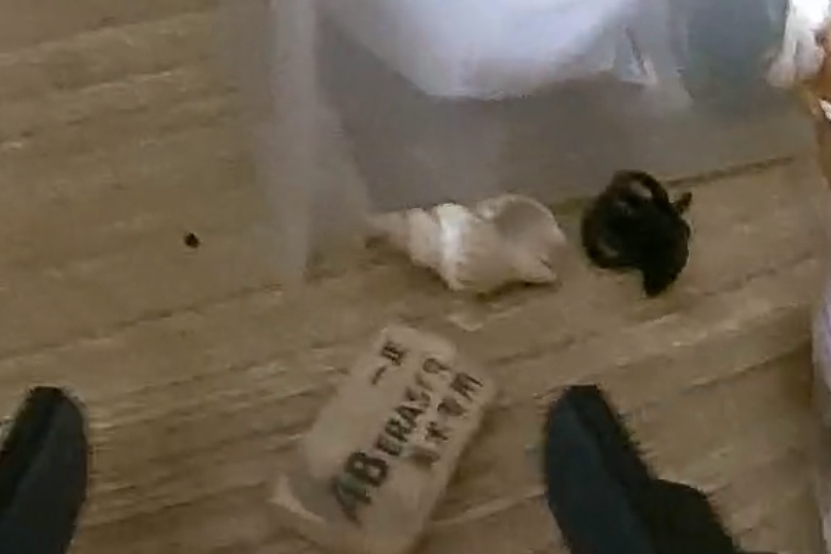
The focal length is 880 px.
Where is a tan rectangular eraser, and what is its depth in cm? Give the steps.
Pixel: (362, 484)
Opposite edges: (323, 408), (448, 481)
Size in pixels = sqrt((448 - 323)^2 + (481 - 408)^2) = 145 px
Physical size: about 2.3 cm
Distance from the camera = focal length * physical size / size in pixels = 880 * 2.3 / 145 = 14.0 cm
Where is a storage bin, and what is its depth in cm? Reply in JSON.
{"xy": [362, 25], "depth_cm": 12.1}
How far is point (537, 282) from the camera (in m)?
0.167
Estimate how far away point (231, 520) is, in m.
0.135
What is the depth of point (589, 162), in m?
0.167
